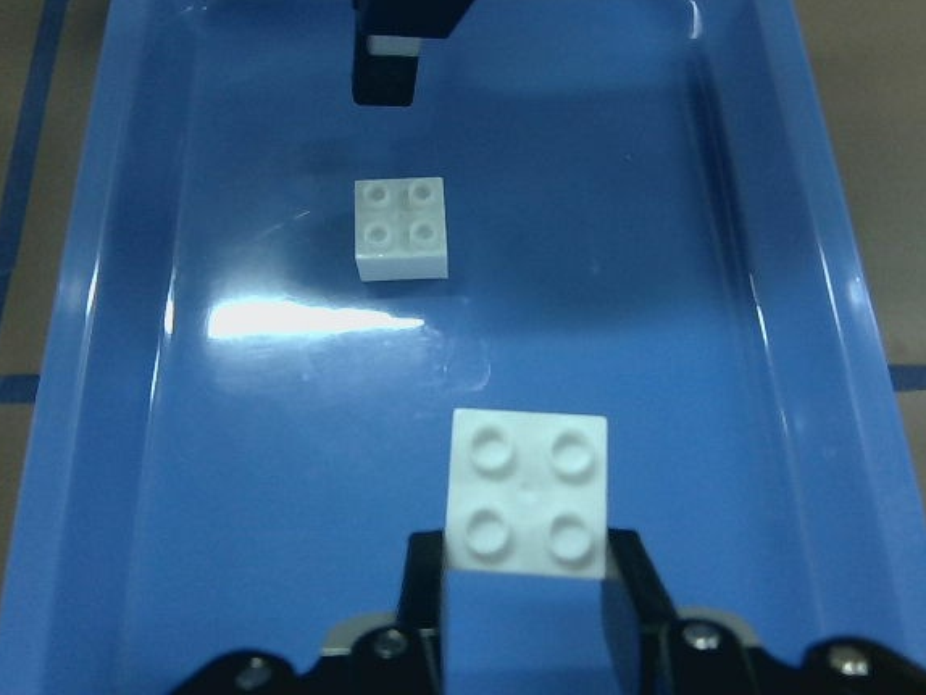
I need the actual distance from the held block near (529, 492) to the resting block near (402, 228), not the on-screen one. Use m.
approximately 0.13 m
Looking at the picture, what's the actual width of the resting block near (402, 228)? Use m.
approximately 0.03 m
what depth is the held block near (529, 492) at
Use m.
approximately 0.15 m
